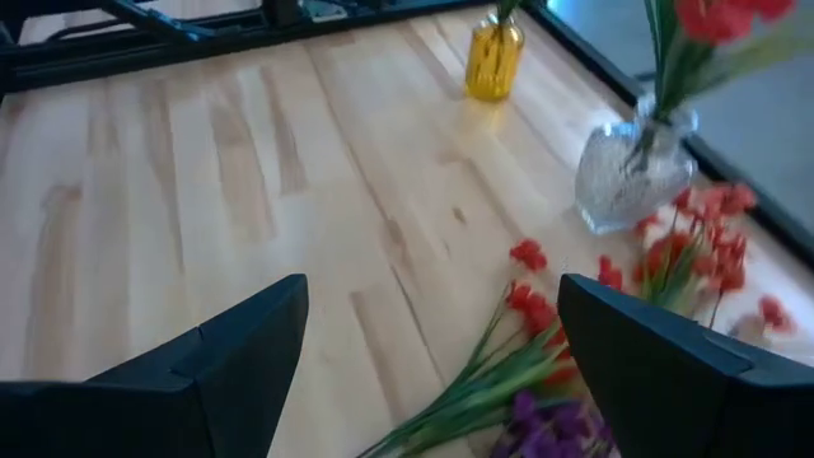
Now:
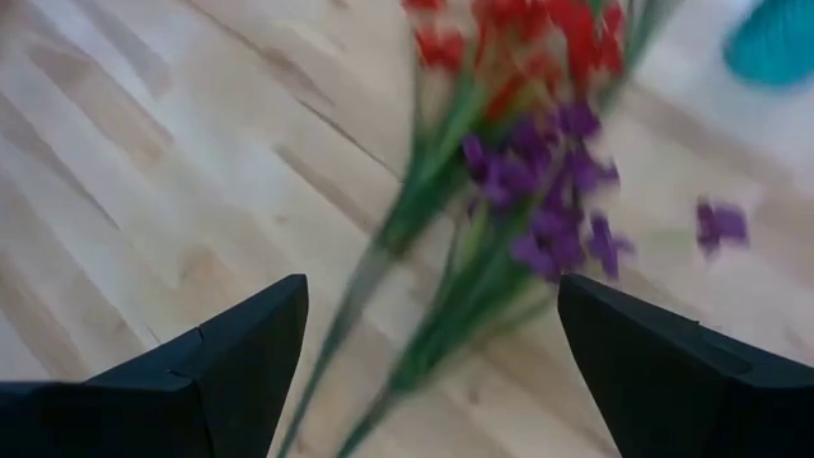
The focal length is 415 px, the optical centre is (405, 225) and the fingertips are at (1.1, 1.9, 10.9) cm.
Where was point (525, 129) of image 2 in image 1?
[570, 412]
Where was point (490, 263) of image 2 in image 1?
out of view
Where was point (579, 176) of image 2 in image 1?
out of view
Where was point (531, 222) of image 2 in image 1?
out of view
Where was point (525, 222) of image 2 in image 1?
out of view
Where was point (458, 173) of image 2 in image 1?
[497, 414]
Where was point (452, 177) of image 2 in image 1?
[490, 414]
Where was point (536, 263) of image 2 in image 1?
out of view
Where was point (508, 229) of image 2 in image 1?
out of view
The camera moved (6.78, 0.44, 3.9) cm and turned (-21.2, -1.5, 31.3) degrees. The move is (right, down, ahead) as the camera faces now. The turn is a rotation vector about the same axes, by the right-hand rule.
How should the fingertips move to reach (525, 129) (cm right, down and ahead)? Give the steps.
Same point in image 1: (570, 412)
Lens distortion: small
Without the rotation = (570, 412) rotated by (21.2, 1.5, -31.3) degrees = (604, 147)
Disparity in x = 604 - 525 = 79 px
Pixels from centre = 604 - 405 = 199 px
Depth = (focal length * move right - pixels from centre * move ahead) / disparity = (415 * 6.78 - 199 * 3.9) / 79 = (2813.7 - 776.1) / 79 = 2037.6 / 79 = 25.8 cm
Right of the camera = (x - centre x) * depth / focal length = (525 - 405) * 25.8 / 415 = 7.5 cm
Down from the camera = (y - centre y) * depth / focal length = (129 - 225) * 25.8 / 415 = -6.0 cm
Offset = (right, down, depth) - fingertips = (7.5, -6.0, 25.8) - (1.1, 1.9, 10.9) = (6.4, -7.9, 14.9) cm
Between the fingers? no
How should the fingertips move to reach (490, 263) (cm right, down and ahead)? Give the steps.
Same point in image 1: out of view, so can't triangulate
Depth ~ 25.4 cm
Right of the camera = (x - centre x) * depth / focal length = (490 - 405) * 25.4 / 415 = 5.2 cm
Down from the camera = (y - centre y) * depth / focal length = (263 - 225) * 25.4 / 415 = 2.3 cm
Offset = (right, down, depth) - fingertips = (5.2, 2.3, 25.4) - (1.1, 1.9, 10.9) = (4.1, 0.4, 14.5) cm
Between the fingers? no
